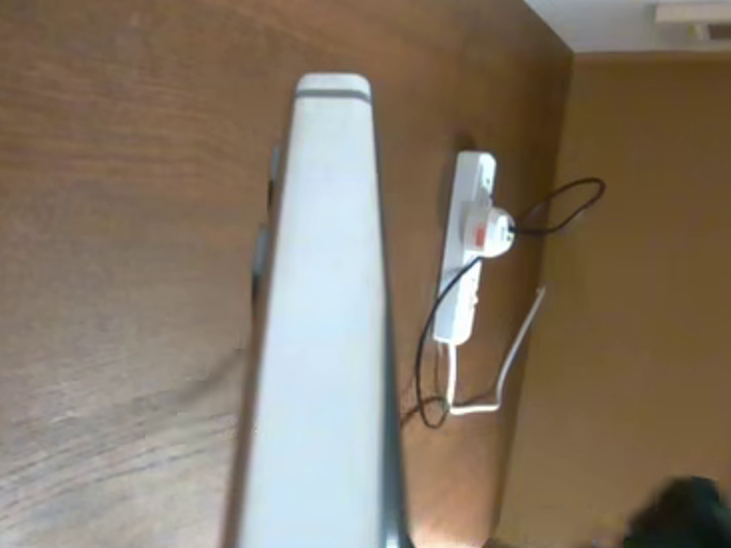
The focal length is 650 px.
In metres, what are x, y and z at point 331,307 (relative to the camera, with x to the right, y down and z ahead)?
(-0.004, 0.004, 0.084)

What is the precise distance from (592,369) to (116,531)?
83.9cm

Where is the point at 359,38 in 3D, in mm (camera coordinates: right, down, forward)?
(-5, -180, 501)

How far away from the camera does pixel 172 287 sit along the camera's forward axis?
0.37m

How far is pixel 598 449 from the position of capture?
1.03 metres

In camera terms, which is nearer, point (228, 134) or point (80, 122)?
point (80, 122)

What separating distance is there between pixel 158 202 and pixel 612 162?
32.78 inches

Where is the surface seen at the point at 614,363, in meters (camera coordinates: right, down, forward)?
(0.384, 0.139, 1.012)

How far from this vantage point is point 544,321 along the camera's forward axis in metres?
1.08

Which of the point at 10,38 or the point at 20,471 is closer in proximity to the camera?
the point at 10,38

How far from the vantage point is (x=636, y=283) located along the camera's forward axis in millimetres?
994

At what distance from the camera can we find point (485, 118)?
74.8 cm

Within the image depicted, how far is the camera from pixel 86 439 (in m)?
0.33

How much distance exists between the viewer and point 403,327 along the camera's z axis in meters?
0.65

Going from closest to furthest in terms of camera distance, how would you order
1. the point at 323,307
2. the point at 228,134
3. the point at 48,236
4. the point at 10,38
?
the point at 323,307, the point at 10,38, the point at 48,236, the point at 228,134

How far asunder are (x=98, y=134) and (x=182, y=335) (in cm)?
12.8

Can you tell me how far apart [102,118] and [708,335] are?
0.89 metres

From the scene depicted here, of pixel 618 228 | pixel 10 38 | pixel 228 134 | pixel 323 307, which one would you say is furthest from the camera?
pixel 618 228

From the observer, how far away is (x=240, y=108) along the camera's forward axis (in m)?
0.40

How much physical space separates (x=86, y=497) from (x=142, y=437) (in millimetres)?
44

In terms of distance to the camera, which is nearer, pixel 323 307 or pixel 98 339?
pixel 323 307

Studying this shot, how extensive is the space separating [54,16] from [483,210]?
473 millimetres

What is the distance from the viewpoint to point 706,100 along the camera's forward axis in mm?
945
